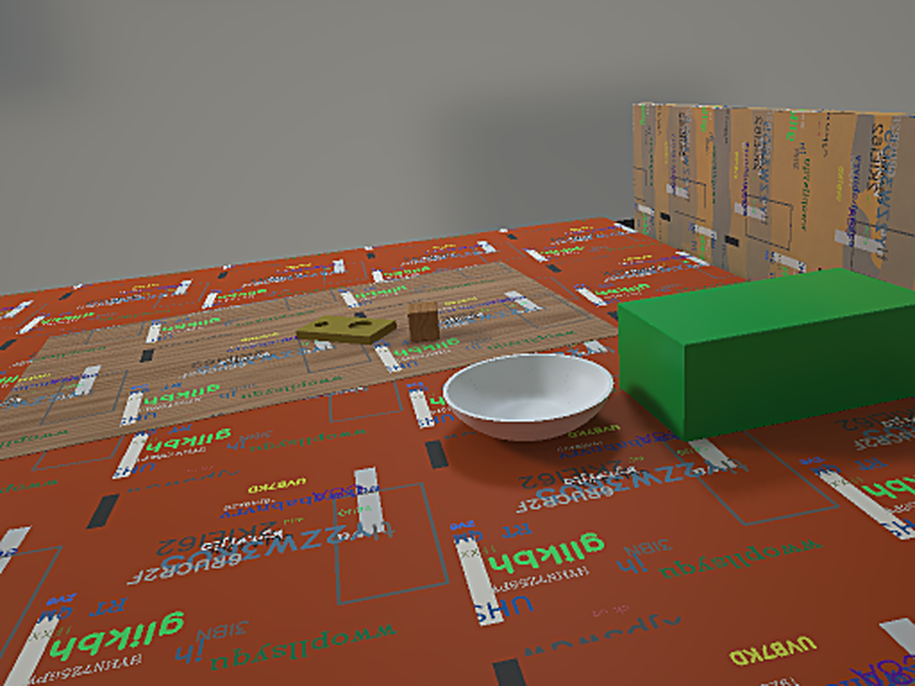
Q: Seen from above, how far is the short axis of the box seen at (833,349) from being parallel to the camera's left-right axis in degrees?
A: roughly 79°
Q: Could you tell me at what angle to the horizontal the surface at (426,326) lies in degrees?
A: roughly 90°
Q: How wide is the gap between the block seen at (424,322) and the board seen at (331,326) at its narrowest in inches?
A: roughly 0.8 inches
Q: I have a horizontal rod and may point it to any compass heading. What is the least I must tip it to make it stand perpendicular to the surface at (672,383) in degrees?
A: roughly 0°
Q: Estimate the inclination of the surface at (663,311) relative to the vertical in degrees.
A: roughly 90°
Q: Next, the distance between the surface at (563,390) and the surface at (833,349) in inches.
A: roughly 7.5 inches
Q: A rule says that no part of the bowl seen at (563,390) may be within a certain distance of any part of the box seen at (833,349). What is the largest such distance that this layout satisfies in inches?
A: roughly 1.0 inches
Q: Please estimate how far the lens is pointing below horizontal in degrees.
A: roughly 20°
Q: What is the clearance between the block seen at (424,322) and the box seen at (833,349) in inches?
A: roughly 8.3 inches
